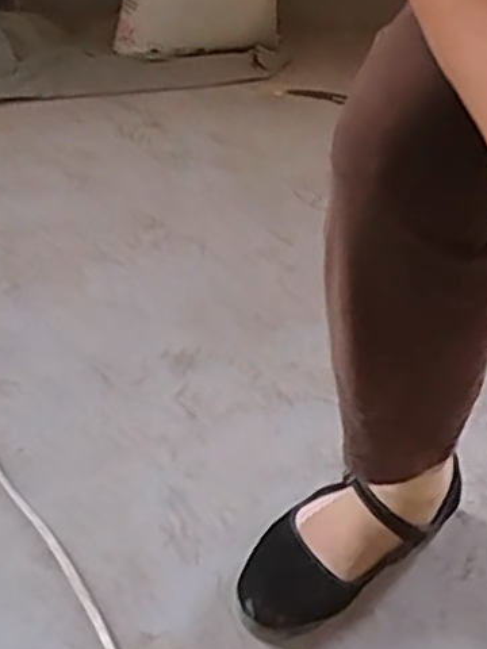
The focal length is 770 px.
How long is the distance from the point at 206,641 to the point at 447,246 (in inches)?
16.34

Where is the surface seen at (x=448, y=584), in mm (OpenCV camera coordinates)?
(194, 247, 764)

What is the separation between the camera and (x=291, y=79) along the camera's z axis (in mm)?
1751

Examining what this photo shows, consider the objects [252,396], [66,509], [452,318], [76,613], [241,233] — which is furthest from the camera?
[241,233]

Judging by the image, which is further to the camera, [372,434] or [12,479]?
[12,479]

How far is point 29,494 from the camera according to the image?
76.7cm

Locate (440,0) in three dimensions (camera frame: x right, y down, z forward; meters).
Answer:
(0.098, -0.162, 0.386)

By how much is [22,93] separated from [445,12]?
1172 millimetres

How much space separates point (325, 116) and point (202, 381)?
789mm

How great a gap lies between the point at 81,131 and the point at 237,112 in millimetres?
357

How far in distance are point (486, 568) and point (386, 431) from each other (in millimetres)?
274

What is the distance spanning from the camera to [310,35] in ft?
5.87

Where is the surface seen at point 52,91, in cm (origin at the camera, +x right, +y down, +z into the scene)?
(-37.0, -45.1, 144.7)

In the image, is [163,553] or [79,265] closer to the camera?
[163,553]

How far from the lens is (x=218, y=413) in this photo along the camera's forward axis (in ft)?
2.92

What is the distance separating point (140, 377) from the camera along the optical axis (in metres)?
0.92

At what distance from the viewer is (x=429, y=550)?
78.4cm

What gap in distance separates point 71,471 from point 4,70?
2.987 ft

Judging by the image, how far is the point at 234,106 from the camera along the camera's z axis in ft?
5.21

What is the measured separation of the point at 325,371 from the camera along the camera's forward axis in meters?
0.96

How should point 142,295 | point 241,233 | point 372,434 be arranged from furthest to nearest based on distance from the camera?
1. point 241,233
2. point 142,295
3. point 372,434

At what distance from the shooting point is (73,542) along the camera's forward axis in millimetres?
725
